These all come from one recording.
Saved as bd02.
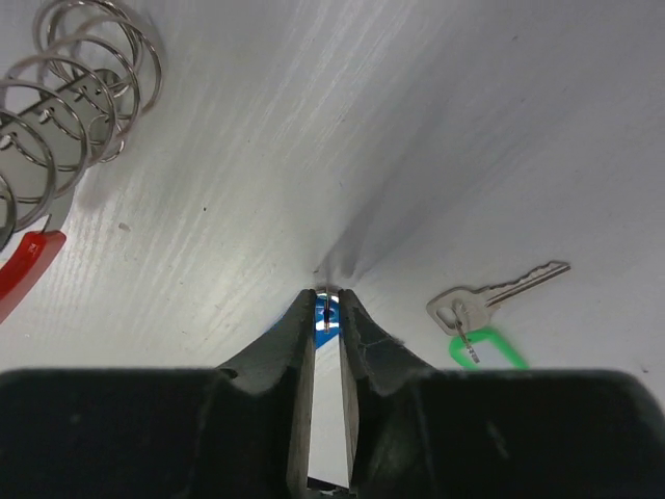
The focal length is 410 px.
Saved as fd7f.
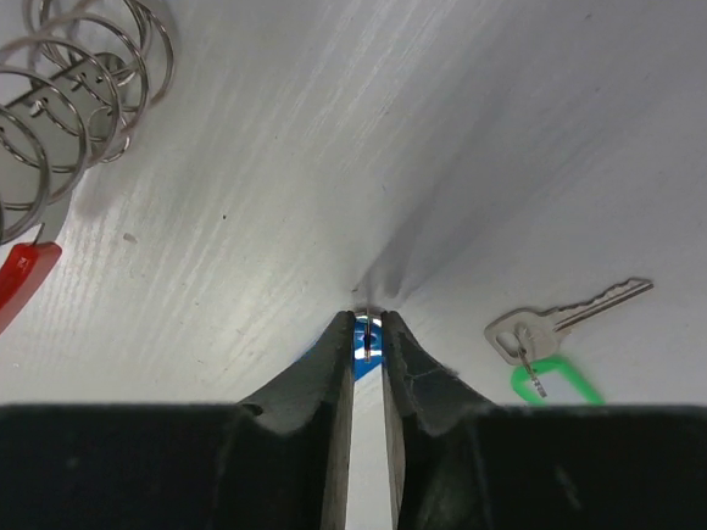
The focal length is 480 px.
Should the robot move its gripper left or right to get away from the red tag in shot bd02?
right
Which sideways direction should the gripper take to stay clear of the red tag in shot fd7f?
right
